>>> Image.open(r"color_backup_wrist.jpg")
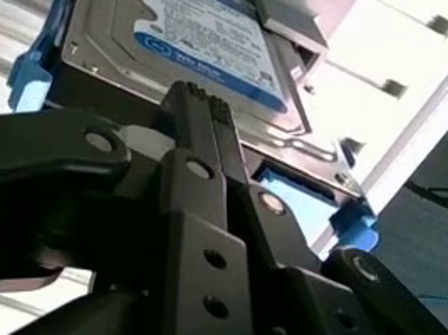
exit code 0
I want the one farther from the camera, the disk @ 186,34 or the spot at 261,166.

disk @ 186,34

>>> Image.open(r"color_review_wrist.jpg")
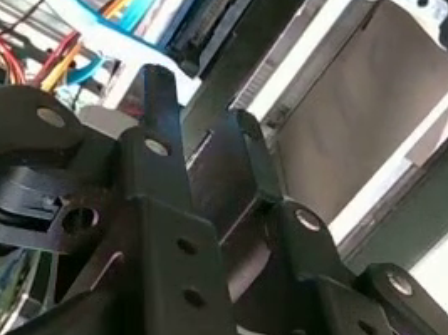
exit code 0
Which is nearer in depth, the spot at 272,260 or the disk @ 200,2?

spot at 272,260

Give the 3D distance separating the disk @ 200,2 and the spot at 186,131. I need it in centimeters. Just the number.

4.0

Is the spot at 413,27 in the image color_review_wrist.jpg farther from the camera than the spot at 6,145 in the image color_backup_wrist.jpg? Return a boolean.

true

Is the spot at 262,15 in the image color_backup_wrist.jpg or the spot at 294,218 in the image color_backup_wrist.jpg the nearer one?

spot at 294,218 in the image color_backup_wrist.jpg

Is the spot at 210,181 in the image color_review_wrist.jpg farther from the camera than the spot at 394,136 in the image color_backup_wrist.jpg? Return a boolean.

false

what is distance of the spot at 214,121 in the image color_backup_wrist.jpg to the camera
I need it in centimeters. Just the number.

15.0

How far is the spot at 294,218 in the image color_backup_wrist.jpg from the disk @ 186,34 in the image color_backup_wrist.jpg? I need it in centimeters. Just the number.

12.4

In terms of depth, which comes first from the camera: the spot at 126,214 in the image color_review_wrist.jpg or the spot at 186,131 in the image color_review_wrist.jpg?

spot at 126,214 in the image color_review_wrist.jpg

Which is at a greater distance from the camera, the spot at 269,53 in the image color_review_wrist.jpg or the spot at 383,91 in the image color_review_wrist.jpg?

spot at 383,91 in the image color_review_wrist.jpg

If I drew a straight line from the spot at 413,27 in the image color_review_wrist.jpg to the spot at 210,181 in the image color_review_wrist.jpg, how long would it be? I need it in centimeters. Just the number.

15.3

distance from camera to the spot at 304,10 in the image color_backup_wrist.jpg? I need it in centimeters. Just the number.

32.9

